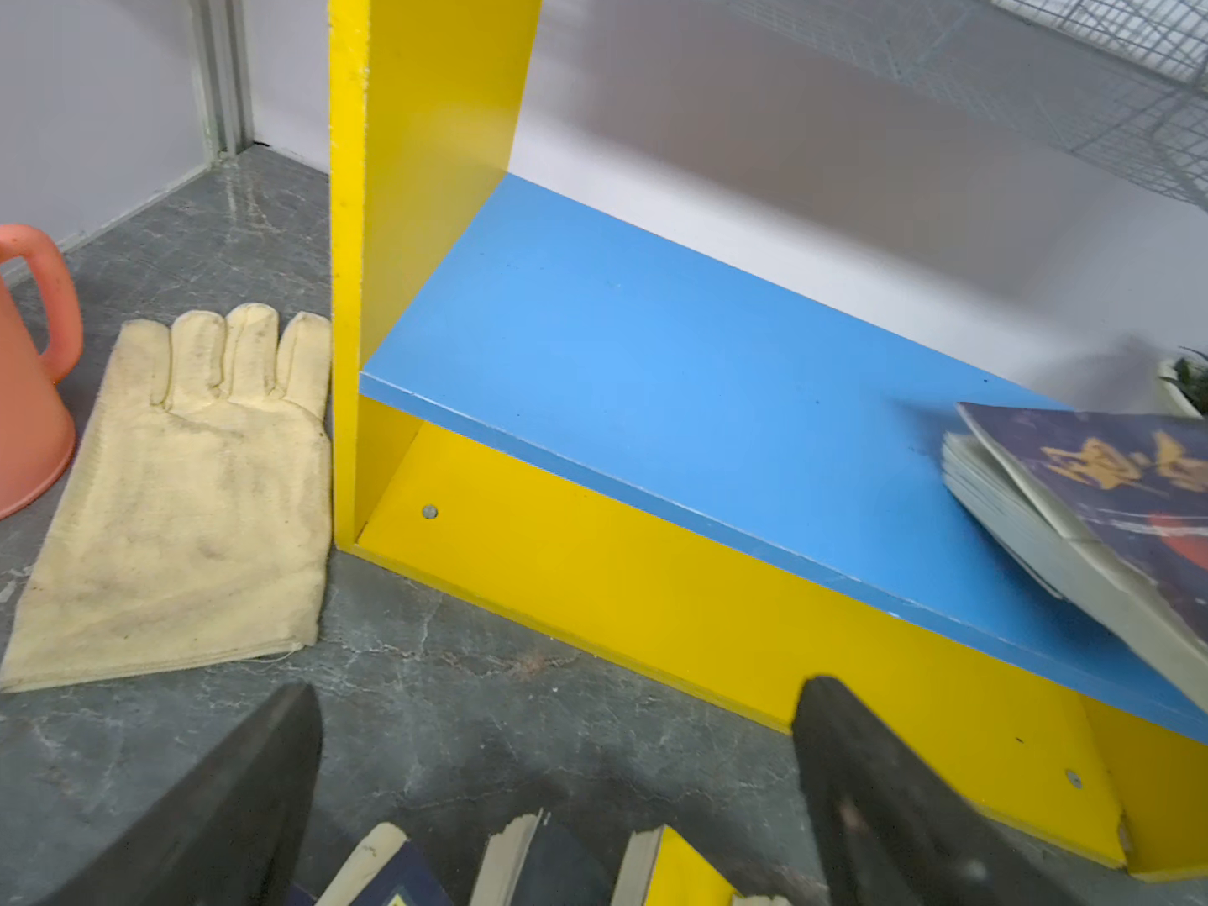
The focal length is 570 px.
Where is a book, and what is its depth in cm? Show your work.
Pixel: (539, 869)
Edges: (483, 858), (595, 858)
Span in the image = 595 - 483 = 112 px
True span ≈ 4.5 cm
Distance = focal length · true span / span in the image = 570 · 4.5 / 112 = 22.9 cm
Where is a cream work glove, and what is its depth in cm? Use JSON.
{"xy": [186, 543], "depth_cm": 30.8}
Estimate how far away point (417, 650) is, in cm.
30.9
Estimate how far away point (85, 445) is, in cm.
32.5
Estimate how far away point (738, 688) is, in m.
0.332
